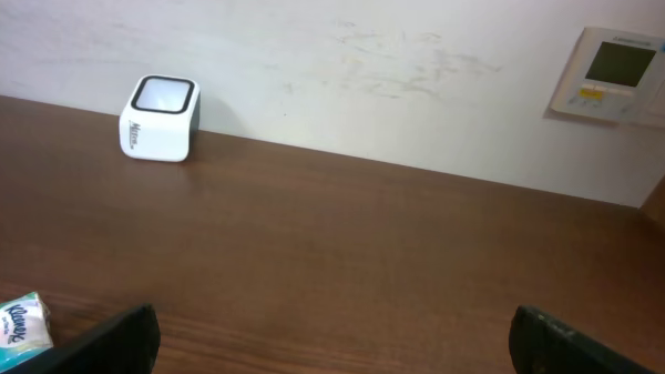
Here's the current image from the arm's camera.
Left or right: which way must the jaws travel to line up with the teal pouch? left
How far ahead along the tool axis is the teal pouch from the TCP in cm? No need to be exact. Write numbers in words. ten centimetres
